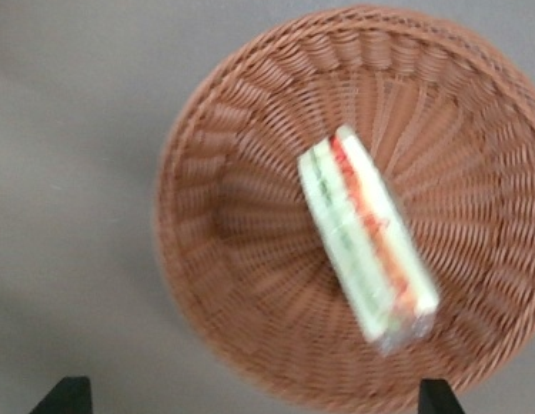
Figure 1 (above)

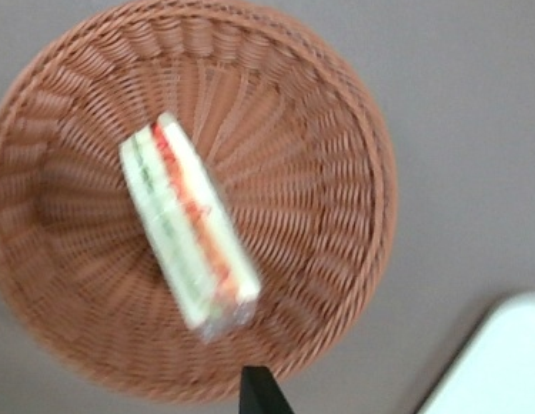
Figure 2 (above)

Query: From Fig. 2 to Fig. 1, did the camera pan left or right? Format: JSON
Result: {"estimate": "left"}
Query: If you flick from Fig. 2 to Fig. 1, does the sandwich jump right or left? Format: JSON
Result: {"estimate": "right"}
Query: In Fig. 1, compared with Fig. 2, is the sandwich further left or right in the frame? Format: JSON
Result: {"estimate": "right"}
